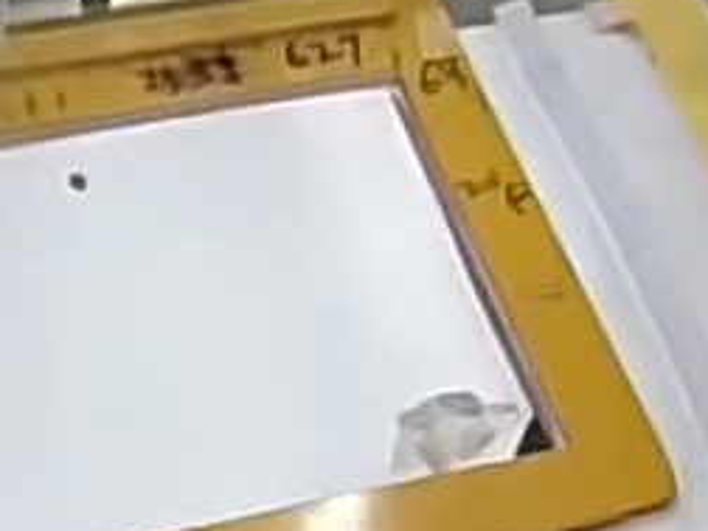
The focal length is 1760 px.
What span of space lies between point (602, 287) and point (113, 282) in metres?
0.118

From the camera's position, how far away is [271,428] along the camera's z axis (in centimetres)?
39.5

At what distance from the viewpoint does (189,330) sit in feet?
1.341

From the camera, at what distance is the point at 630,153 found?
1.498ft

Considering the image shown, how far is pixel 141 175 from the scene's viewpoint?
43.1 centimetres

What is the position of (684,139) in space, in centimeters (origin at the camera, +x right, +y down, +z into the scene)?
(8.6, -3.3, 46.1)

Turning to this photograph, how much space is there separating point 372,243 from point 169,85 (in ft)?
0.227

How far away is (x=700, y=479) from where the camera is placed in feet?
1.298

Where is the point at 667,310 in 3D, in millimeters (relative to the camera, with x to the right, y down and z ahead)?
(75, 11, 426)

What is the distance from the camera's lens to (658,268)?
0.434 m

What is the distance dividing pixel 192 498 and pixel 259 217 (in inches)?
3.10

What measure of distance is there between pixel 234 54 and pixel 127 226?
0.061 meters

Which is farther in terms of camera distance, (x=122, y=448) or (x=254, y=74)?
(x=254, y=74)

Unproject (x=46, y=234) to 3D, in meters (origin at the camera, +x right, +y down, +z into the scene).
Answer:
(-0.074, -0.007, 0.418)

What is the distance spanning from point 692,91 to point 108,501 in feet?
0.644

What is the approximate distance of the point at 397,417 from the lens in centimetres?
39.9

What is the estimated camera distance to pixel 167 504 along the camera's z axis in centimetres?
38.2

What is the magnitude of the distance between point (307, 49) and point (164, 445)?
123 millimetres

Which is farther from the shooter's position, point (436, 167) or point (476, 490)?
point (436, 167)

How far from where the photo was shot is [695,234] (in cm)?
44.2

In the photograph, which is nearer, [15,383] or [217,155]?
[15,383]
